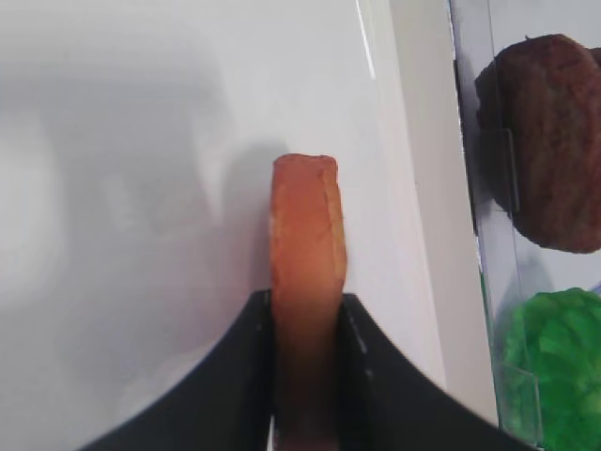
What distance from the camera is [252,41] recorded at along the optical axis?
17.4 centimetres

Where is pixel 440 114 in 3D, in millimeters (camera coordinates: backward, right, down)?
(-205, 62, -40)

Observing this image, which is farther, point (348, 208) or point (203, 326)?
point (348, 208)

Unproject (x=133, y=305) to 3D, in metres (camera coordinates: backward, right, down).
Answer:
(-0.161, -0.058, 0.035)

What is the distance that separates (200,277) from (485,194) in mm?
150

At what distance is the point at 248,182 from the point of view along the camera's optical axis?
178 millimetres

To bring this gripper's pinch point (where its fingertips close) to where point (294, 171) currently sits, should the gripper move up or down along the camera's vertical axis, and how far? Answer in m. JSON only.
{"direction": "up", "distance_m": 0.036}

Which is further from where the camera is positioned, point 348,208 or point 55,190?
point 348,208

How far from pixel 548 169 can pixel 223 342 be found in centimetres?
15.5

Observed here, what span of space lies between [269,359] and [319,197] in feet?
0.119

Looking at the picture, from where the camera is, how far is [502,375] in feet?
0.835

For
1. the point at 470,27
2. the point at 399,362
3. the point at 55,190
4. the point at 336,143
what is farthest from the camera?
the point at 470,27

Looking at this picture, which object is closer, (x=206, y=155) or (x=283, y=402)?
(x=283, y=402)

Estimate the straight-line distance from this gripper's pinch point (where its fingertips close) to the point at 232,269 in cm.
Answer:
6.3

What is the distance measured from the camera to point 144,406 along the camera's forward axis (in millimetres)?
166

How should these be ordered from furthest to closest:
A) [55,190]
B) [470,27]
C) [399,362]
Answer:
[470,27]
[55,190]
[399,362]

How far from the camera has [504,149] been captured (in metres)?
0.214

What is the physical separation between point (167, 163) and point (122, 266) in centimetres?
3.9

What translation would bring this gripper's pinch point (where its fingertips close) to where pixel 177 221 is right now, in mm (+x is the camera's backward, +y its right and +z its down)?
(-45, -46, -22)

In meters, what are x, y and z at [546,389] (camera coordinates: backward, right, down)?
(-0.256, 0.135, 0.102)

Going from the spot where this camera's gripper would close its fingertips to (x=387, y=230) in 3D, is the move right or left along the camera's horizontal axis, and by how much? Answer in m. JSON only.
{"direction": "right", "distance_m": 0.039}

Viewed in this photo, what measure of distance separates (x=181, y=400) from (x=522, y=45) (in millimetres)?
182

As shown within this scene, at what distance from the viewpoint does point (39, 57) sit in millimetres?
142

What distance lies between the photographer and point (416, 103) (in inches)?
8.24

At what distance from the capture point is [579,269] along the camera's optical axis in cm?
30.3

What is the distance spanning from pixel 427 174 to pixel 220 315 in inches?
4.46

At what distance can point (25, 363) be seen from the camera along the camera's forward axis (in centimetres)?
14.7
